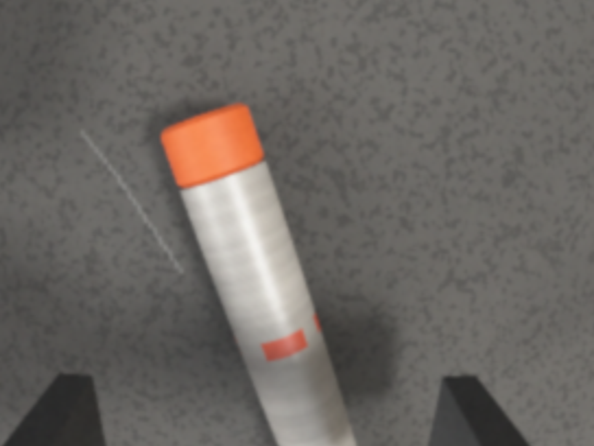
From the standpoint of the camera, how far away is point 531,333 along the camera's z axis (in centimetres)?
12.1

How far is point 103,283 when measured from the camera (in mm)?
112

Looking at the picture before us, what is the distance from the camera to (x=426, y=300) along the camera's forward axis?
11.7 centimetres

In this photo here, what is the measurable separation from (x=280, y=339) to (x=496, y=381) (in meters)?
0.066

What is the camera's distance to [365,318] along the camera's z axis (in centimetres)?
11.7

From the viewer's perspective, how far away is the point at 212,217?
92mm

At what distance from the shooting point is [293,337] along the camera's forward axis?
0.098 m

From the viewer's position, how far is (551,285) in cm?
11.8

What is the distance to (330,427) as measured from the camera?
0.105 m

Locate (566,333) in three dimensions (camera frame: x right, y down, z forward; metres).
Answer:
(0.075, 0.029, 0.122)

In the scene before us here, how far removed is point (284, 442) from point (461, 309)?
54 mm

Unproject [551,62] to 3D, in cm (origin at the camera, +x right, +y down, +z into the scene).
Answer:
(6.1, -3.9, 10.6)
